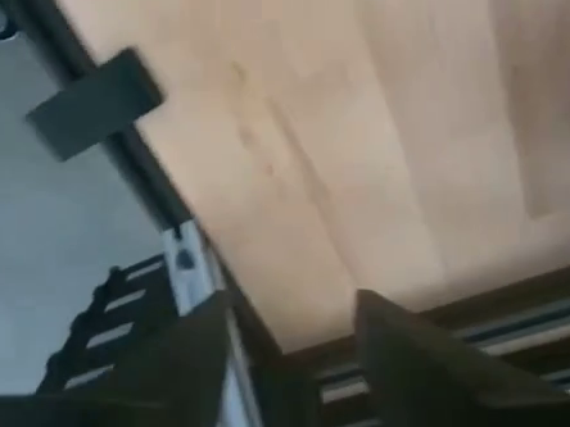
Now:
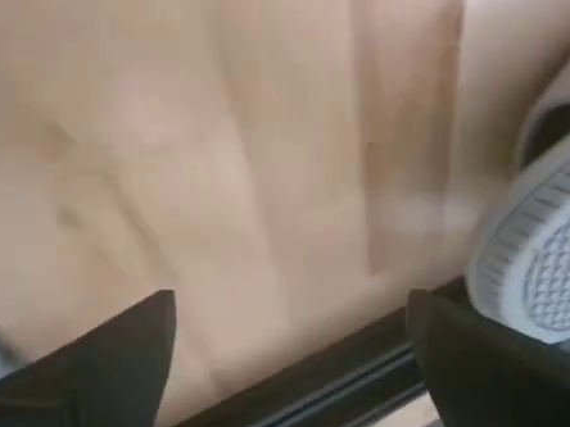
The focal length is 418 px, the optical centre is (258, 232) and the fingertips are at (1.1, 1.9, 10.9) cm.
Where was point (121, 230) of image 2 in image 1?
[283, 148]
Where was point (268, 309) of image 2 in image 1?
[419, 253]
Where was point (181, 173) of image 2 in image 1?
[328, 102]
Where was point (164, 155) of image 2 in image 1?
[314, 86]
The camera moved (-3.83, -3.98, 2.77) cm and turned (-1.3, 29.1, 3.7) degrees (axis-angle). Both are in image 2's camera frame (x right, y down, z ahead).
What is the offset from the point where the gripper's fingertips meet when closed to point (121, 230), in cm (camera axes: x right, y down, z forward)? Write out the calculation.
In image 1: (283, 148)
Lens distortion: small
Corrected for the turn = (283, 148) rotated by (1.3, -29.1, -3.7) degrees = (50, 134)
Parallax in y = 134 - 230 = -96 px
Pixels from centre = 134 - 232 = -98 px
Depth = (focal length × move down - pixels from centre × move ahead) / parallax = (418 × (-3.98) - (-98) × 2.77) / (-96) = (-1663.64 - (-271.46)) / (-96) = -1392.18 / (-96) = 14.5 cm
Right of the camera = (x - centre x) × depth / focal length = (121 - 258) × 14.5 / 418 = -4.8 cm
Down from the camera = (y - centre y) × depth / focal length = (230 - 232) × 14.5 / 418 = -0.1 cm
From the fingertips = (right, down, depth) - fingertips = (-4.8, -0.1, 14.5) - (1.1, 1.9, 10.9) = (-5.9, -2.0, 3.6) cm
Between the fingers? no
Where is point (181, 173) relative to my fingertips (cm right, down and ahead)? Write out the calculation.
In image 1: (328, 102)
Lens distortion: small
Corrected for the turn = (328, 102) rotated by (1.3, -29.1, -3.7) degrees = (99, 87)
Parallax in y = 87 - 173 = -86 px
Pixels from centre = 87 - 232 = -145 px
Depth = (focal length × move down - pixels from centre × move ahead) / parallax = (418 × (-3.98) - (-145) × 2.77) / (-86) = (-1663.64 - (-401.65)) / (-86) = -1261.99 / (-86) = 14.7 cm
Right of the camera = (x - centre x) × depth / focal length = (181 - 258) × 14.7 / 418 = -2.7 cm
Down from the camera = (y - centre y) × depth / focal length = (173 - 232) × 14.7 / 418 = -2.1 cm
From the fingertips = (right, down, depth) - fingertips = (-2.7, -2.1, 14.7) - (1.1, 1.9, 10.9) = (-3.8, -4.0, 3.8) cm
Between the fingers? no
